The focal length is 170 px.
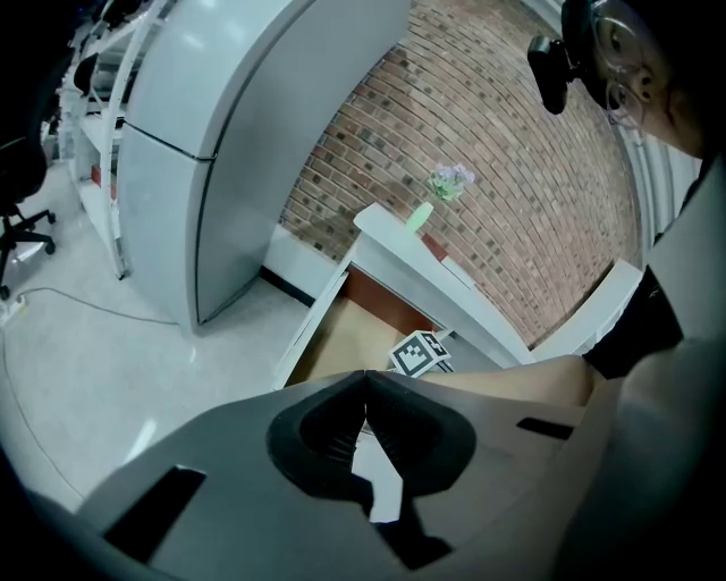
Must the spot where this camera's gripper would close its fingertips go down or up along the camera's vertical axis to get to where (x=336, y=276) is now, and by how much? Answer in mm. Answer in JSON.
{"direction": "up", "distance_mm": 81}

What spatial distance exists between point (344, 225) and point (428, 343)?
79.4 cm

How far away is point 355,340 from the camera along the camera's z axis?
1.501 ft

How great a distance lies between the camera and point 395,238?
0.35 m

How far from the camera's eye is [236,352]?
2.197 feet

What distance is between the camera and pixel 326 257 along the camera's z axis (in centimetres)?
100.0

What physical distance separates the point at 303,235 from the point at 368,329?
723 millimetres

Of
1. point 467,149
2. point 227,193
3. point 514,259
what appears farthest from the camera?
point 514,259

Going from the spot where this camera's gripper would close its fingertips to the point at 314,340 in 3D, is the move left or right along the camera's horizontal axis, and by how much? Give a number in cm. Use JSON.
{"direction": "left", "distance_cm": 12.9}

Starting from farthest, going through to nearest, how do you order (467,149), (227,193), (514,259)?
(514,259), (467,149), (227,193)

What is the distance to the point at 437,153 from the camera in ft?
2.18

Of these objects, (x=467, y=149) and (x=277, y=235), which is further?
(x=277, y=235)

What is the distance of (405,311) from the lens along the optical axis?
1.499 ft

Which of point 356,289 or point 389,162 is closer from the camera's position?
point 356,289

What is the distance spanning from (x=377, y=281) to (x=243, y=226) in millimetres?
584

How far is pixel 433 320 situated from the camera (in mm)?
438

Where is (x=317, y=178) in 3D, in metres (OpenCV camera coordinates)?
(-0.242, -0.567, 0.780)

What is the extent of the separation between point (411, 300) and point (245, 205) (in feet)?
2.09

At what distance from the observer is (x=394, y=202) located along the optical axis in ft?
2.67

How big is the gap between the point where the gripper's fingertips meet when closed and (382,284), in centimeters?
29.8

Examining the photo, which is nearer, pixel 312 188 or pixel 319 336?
pixel 319 336

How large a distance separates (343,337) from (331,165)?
813 millimetres

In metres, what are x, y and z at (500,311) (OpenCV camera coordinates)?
(1.022, 0.174, 1.076)

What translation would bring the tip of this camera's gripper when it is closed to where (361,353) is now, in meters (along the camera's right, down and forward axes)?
(-0.015, 0.125, 0.340)

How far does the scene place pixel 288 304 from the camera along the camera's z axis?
3.410 ft

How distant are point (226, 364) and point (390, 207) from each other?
1094 mm

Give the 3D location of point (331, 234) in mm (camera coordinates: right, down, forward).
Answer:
(-181, -304, 929)
